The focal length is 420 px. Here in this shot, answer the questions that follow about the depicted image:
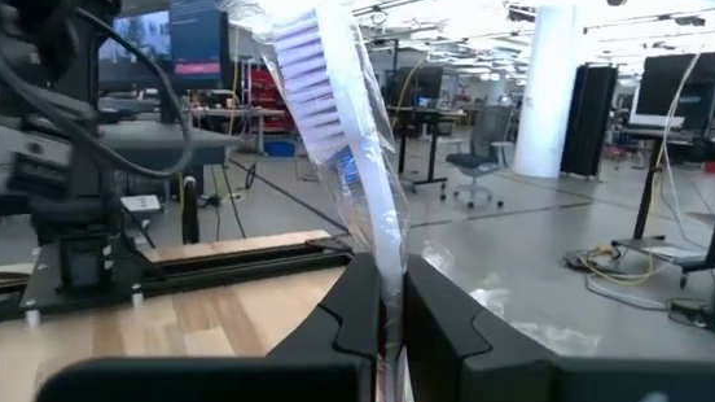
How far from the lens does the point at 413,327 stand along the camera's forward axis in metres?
0.08

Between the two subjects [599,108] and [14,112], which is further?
[599,108]

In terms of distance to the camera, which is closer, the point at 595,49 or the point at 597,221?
the point at 597,221

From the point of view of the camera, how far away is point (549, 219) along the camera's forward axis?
438.9cm

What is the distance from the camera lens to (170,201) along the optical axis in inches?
137.75

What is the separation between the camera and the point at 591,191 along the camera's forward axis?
5.61 m

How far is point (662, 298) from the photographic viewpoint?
9.071 feet

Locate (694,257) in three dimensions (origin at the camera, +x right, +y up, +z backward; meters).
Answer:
(2.511, -0.420, -3.151)

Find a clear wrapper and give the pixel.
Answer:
(329,108)

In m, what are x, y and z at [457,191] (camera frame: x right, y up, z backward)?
(1.207, 0.117, -5.093)

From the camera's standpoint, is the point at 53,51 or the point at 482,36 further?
the point at 482,36

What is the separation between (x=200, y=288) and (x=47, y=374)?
206 millimetres

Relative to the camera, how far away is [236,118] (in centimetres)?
569.0

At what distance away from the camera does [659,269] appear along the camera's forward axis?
3.24 meters

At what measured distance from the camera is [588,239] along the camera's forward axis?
12.649ft

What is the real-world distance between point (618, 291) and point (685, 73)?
158.1 cm

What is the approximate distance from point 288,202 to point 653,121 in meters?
3.23

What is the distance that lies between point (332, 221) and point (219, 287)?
3.26 metres
